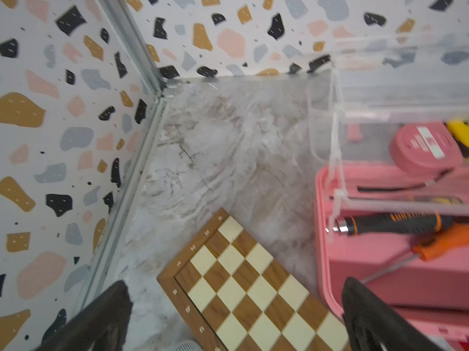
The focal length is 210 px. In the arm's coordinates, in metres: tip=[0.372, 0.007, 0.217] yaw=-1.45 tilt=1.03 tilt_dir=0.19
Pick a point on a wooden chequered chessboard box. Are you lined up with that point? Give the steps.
Wooden chequered chessboard box: pixel (251, 293)
Going straight down, the gripper lands at: (255, 302)
Gap right in the image ≈ -0.004 m
Gap up in the image ≈ 0.009 m
Image right, in the arm's axes = (cos(yaw), sin(yaw)) = (cos(-1.45), sin(-1.45)) = (0.121, -0.993)
Image up, in the arm's axes = (-sin(yaw), cos(yaw)) = (0.993, 0.121)
Move = gap right · image right + gap up · image up = -0.004 · (0.121, -0.993) + 0.009 · (0.993, 0.121) = (0.008, 0.005) m
Target = tip + move = (0.372, 0.007) + (0.008, 0.005) = (0.380, 0.012) m
Length of the move = √(0.008² + 0.005²) = 0.009 m
Lined up (within 0.02 m)? 0.009 < 0.02, so yes
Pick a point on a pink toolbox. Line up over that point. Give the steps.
Pink toolbox: pixel (428, 277)
Going straight down, the gripper lands at: (255, 302)
Gap right in the image ≈ 0.209 m
Gap up in the image ≈ 0.023 m
Image right, in the arm's axes = (cos(yaw), sin(yaw)) = (cos(-1.45), sin(-1.45)) = (0.121, -0.993)
Image up, in the arm's axes = (-sin(yaw), cos(yaw)) = (0.993, 0.121)
Move = gap right · image right + gap up · image up = 0.209 · (0.121, -0.993) + 0.023 · (0.993, 0.121) = (0.048, -0.205) m
Target = tip + move = (0.372, 0.007) + (0.048, -0.205) = (0.420, -0.198) m
Length of the move = √(0.048² + (-0.205)²) = 0.211 m
Lined up to begin with (within 0.02 m)? 0.211 ≥ 0.02, so no
